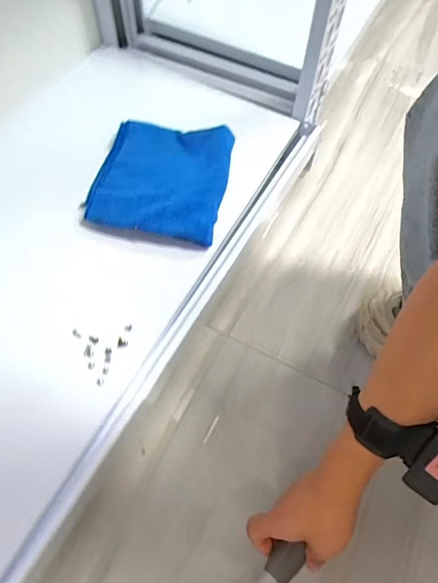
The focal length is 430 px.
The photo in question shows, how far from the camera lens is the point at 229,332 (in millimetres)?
646

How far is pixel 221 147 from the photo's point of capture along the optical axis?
61.4 centimetres

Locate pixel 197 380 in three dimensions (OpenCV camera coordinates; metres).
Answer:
(-0.031, 0.125, 0.602)

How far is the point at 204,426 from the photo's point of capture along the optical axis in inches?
22.83

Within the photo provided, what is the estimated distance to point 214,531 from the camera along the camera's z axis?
0.53 m

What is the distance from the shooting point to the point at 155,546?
51.2 cm

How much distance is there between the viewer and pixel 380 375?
0.35 meters

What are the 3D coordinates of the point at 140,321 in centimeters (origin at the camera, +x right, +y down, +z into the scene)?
(-11.3, 4.3, 62.1)

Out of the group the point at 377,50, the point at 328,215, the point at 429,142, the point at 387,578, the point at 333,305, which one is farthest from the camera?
the point at 377,50

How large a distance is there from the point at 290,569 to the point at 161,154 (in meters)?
0.53

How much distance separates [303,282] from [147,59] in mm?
520

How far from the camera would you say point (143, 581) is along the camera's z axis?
0.49 meters

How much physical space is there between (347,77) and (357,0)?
160mm

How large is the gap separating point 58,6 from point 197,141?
1.579 feet

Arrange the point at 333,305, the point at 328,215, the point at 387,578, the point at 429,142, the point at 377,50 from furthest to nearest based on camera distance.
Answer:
the point at 377,50, the point at 328,215, the point at 333,305, the point at 387,578, the point at 429,142

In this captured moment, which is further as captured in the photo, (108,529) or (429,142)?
(108,529)

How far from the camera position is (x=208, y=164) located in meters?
0.60

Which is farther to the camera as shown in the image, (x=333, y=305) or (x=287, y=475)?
(x=333, y=305)

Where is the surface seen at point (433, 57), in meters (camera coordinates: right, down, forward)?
(0.535, -0.584, 1.072)

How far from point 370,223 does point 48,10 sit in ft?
2.44

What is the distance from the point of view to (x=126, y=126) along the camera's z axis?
0.64 m

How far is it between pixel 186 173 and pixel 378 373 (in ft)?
1.23
